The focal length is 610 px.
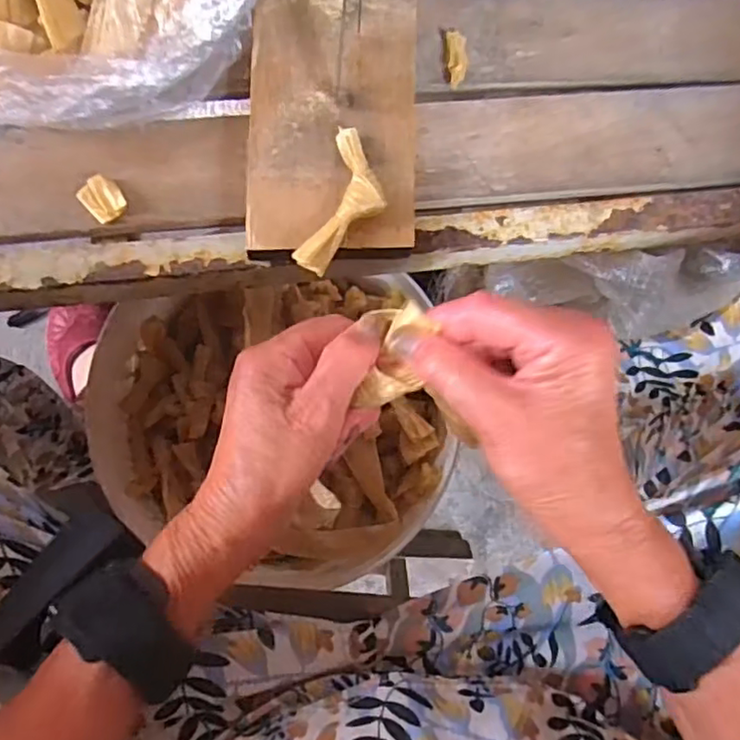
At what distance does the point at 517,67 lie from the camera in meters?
0.356

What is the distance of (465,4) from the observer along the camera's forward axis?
1.172ft

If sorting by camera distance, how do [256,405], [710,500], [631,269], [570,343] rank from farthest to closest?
[631,269]
[710,500]
[256,405]
[570,343]

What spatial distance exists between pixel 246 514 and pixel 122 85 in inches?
8.72

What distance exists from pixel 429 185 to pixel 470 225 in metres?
0.033

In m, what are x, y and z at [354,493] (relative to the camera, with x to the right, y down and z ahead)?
(-0.011, 0.091, 0.451)

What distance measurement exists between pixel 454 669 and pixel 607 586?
116 mm

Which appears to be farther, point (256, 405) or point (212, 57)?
point (212, 57)

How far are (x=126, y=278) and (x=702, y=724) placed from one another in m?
0.324

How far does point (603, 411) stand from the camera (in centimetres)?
23.3

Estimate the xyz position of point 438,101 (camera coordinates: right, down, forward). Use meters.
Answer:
(0.038, -0.150, 0.346)

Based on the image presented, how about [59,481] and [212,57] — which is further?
[59,481]

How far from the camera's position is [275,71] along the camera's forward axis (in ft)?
1.042

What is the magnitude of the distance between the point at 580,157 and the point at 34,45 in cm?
29.4

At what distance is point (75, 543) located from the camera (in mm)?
265

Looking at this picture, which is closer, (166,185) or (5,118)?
(5,118)

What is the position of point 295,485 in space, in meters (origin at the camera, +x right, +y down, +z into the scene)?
(-0.030, 0.047, 0.247)

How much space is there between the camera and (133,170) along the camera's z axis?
32.7 centimetres

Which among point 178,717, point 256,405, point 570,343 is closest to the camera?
point 570,343

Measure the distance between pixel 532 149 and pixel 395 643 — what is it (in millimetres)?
280

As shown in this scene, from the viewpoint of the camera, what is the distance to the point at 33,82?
0.957 feet

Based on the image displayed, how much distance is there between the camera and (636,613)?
0.233 metres

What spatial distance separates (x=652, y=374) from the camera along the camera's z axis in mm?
422
